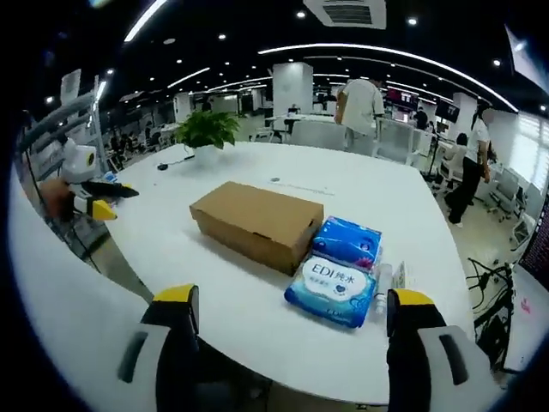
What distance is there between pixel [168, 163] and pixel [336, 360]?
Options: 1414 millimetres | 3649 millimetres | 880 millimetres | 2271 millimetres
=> 1414 millimetres
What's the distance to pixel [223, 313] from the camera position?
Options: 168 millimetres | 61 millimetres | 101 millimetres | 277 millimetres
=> 277 millimetres
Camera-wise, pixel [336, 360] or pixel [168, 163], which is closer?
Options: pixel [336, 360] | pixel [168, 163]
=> pixel [336, 360]
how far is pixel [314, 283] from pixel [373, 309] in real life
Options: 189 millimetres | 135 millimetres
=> 135 millimetres
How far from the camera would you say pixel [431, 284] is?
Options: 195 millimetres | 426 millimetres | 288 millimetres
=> 288 millimetres
